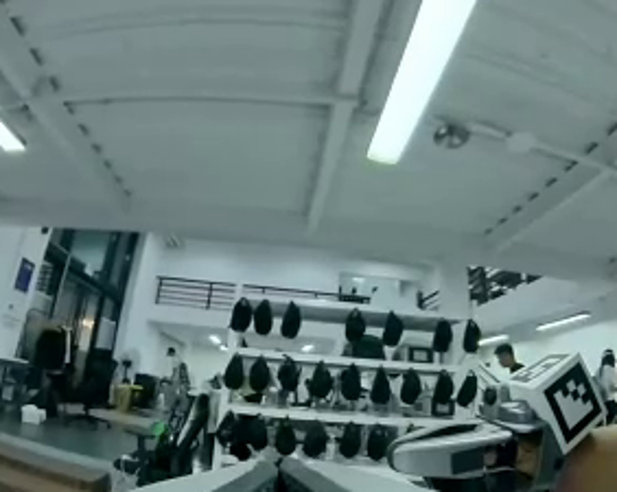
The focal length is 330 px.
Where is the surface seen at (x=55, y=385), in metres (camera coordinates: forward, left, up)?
(3.673, 3.636, -1.940)

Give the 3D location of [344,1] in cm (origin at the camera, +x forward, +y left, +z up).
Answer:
(150.2, -19.9, 122.1)

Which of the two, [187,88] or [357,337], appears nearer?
[187,88]

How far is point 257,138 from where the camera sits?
2477 mm

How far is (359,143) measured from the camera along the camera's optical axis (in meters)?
2.466

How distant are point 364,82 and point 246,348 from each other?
6.467 feet

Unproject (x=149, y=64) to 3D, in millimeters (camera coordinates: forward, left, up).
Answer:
(1822, 941, 1155)

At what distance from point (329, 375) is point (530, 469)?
223.3cm

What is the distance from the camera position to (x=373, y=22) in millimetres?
1423

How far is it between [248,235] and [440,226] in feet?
6.696

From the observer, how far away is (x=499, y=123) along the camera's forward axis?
7.022 feet

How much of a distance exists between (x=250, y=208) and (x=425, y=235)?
6.204ft

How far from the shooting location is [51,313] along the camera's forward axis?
375.7 centimetres

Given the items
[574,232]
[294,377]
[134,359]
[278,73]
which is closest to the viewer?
[278,73]

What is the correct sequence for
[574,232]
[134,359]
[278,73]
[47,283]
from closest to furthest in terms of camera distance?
[278,73] → [574,232] → [47,283] → [134,359]

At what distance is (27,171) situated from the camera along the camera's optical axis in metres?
2.698

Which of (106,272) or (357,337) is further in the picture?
(106,272)

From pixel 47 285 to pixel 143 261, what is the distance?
4.832 feet

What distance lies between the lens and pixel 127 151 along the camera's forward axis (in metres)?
2.591

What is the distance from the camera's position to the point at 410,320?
261.5 cm

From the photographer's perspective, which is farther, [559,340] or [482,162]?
[559,340]

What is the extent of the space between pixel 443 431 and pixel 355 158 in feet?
8.275

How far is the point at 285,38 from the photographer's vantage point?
1713 millimetres
